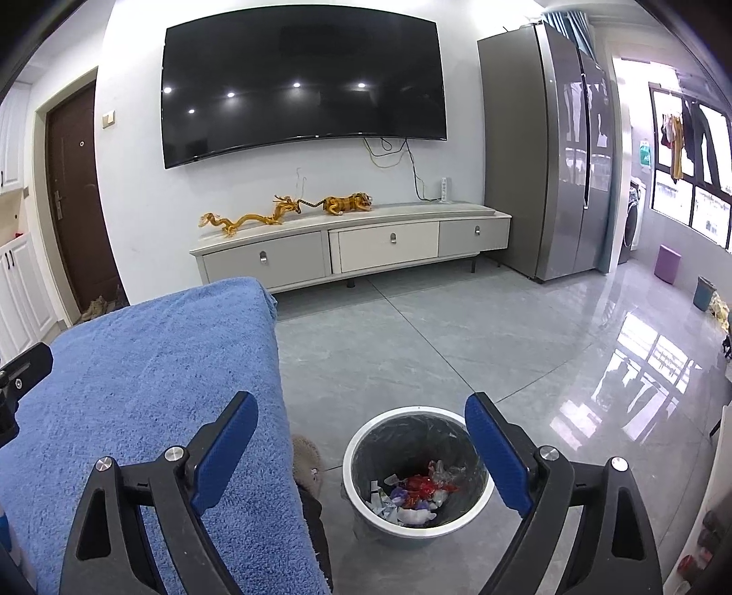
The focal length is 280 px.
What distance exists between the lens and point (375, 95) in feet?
3.777

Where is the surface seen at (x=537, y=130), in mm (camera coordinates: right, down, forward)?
(1018, -1088, 1109)

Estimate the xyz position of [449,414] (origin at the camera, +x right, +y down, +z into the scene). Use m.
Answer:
(0.162, 0.174, 0.473)

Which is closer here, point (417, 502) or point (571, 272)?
point (417, 502)

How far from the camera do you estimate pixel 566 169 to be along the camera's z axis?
1.129 metres

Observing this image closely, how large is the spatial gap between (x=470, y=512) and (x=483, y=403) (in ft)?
1.097

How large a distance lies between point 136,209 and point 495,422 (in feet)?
5.591

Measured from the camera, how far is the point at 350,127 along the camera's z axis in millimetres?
1216

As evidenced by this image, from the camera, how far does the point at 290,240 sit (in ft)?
3.928

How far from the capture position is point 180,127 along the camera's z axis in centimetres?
90.2

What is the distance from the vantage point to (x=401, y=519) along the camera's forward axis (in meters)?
0.417

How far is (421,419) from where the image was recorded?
489 mm

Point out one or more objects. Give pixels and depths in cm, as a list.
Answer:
- grey tiled floor [435,348]: 106.7 cm
- trash bin [357,485]: 39.5 cm
- grey refrigerator [554,156]: 109.3 cm
- large dark television [302,85]: 101.3 cm
- low white TV cabinet [352,243]: 131.8 cm
- blue fleece cover [137,389]: 26.3 cm

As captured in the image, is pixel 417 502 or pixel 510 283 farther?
pixel 510 283

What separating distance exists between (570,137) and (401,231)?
48.72 inches

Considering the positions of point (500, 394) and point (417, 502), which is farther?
point (500, 394)

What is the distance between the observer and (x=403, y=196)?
1576 millimetres

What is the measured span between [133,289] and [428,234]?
173.5 cm
